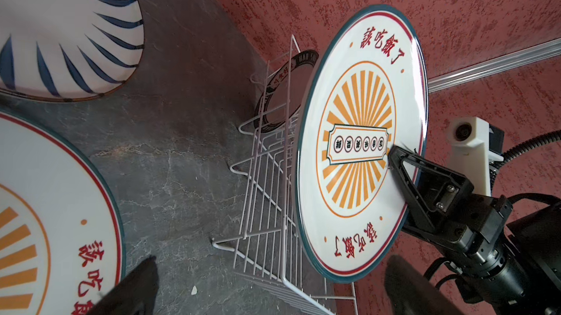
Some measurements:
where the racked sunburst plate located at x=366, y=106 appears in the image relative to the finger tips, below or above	Above
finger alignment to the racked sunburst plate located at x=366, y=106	Right by 8 centimeters, up by 1 centimeter
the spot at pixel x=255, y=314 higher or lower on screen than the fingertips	Lower
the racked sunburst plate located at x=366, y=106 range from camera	21 centimeters
